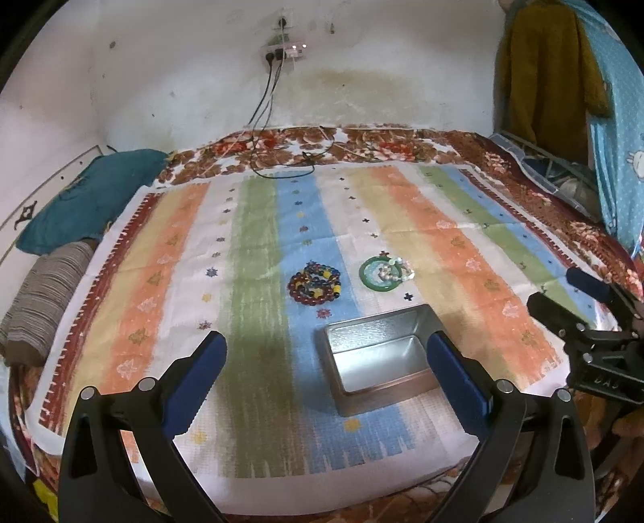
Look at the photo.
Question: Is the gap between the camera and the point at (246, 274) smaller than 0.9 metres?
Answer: yes

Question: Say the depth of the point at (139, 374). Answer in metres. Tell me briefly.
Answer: The camera is separated from the point at (139, 374) by 0.26 metres.

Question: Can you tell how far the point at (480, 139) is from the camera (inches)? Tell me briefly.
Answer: The camera is separated from the point at (480, 139) by 38 inches.

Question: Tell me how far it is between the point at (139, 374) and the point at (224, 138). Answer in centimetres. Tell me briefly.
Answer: As the crow flies, the point at (139, 374) to the point at (224, 138) is 98 centimetres.

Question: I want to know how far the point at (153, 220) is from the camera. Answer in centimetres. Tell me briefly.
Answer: The point at (153, 220) has a depth from the camera of 58 centimetres.

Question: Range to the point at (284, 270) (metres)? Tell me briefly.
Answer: Relative to the camera, the point at (284, 270) sits at a depth of 0.44 metres.

